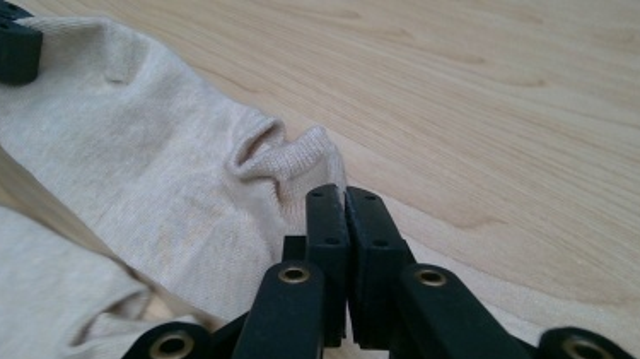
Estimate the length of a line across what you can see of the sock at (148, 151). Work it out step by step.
True span ≈ 7.9 cm
Endpoints: (97, 234), (196, 76)
Span in pixels = √((196 − 97)² + (234 − 76)²) = 186 px
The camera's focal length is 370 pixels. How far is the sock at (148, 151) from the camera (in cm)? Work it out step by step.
Distance = focal length × true span ÷ span in pixels = 370 × 7.9 ÷ 186 = 15.7 cm
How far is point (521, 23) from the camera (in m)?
0.22
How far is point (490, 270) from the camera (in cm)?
13.5
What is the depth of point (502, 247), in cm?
14.0
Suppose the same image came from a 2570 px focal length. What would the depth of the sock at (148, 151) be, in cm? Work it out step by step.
Distance = focal length × true span ÷ span in pixels = 2570 × 7.9 ÷ 186 = 109.2 cm
